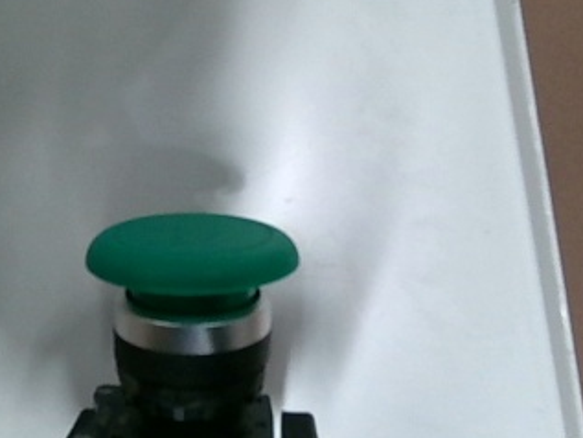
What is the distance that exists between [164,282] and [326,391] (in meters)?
0.085

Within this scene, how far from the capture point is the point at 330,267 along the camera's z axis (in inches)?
7.44

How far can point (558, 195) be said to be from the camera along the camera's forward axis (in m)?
0.256

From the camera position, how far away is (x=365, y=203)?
0.615 feet

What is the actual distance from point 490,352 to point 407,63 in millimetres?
83

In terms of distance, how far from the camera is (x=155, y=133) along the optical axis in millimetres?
175

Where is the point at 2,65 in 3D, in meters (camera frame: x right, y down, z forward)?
(-0.069, -0.037, 0.165)

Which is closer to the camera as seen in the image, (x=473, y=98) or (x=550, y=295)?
(x=473, y=98)

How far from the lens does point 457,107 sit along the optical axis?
187mm

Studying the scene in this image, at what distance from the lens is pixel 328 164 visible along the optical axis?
0.184 meters

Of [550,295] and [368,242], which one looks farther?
[550,295]

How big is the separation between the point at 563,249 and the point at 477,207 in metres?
0.084

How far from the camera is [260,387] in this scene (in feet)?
0.450

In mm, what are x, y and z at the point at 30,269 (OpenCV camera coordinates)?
(-65, 13, 175)

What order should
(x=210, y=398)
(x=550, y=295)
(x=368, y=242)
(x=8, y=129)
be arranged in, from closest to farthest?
(x=210, y=398) → (x=8, y=129) → (x=368, y=242) → (x=550, y=295)

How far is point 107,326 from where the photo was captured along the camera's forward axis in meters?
0.181

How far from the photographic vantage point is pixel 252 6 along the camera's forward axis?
17.3cm

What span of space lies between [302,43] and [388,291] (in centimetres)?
6.9

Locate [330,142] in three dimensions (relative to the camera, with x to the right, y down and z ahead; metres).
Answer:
(0.010, -0.020, 0.183)

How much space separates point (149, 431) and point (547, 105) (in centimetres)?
18.3

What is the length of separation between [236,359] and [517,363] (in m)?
0.106

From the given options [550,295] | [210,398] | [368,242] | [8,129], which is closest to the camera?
[210,398]

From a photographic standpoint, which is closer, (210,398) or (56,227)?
(210,398)
